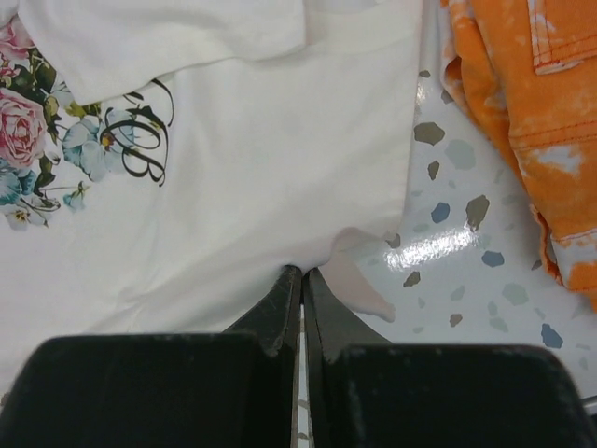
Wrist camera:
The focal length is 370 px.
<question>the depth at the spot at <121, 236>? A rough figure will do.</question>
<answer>30cm</answer>
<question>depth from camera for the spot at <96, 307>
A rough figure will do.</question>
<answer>31cm</answer>
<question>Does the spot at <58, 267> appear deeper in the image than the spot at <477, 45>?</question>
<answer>yes</answer>
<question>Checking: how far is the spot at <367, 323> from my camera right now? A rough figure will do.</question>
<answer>28cm</answer>
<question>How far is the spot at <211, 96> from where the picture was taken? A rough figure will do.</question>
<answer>28cm</answer>
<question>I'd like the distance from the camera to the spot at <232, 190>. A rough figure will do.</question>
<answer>29cm</answer>
